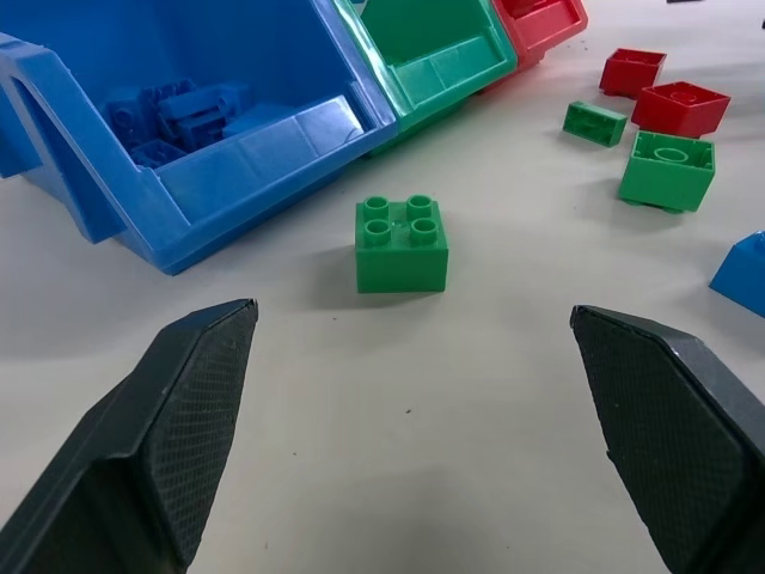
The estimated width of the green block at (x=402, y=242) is 3.1 cm.
